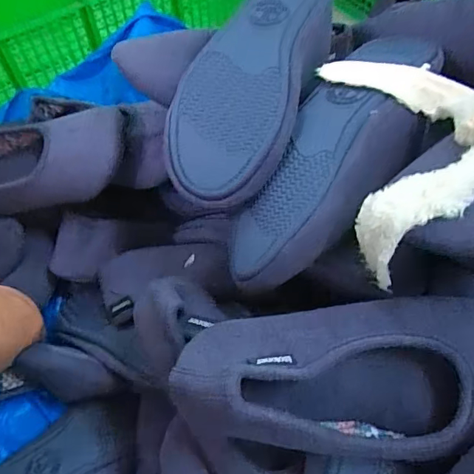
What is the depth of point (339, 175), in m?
0.34
